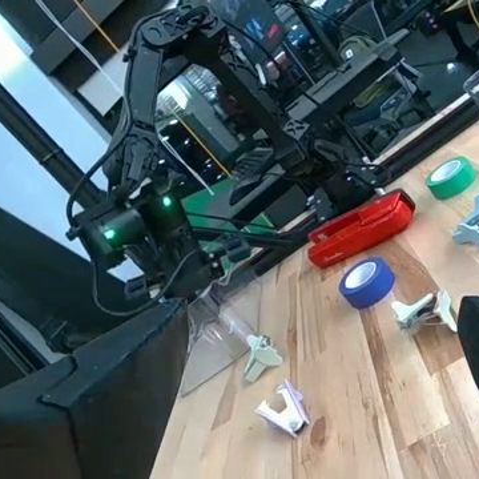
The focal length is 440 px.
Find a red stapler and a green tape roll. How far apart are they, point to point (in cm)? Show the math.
Red stapler: pixel (378, 220), depth ≈ 57.9 cm
Green tape roll: pixel (451, 177), depth ≈ 55.0 cm
Difference across the image ≈ 10.2 cm
Depth difference = 57.9 − 55.0 = 2.9 cm
Distance = √(difference across the image² + depth difference²) = √(10.2² + 2.9²) = 10.6 cm
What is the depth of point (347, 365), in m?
0.426
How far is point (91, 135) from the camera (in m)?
3.468
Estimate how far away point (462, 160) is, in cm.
56.5
